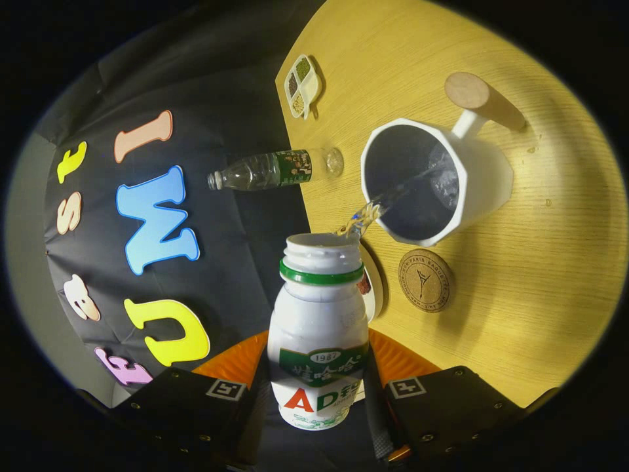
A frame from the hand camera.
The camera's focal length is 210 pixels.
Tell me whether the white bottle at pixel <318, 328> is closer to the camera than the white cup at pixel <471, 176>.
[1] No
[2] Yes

1

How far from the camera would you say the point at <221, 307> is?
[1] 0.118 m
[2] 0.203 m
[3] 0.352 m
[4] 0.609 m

4

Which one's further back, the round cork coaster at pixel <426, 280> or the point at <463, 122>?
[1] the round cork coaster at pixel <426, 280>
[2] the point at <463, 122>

1

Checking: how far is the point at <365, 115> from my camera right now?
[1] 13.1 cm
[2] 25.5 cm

2

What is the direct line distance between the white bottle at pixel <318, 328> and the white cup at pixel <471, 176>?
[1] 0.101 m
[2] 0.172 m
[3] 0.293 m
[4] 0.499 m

1

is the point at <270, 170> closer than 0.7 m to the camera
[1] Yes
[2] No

1

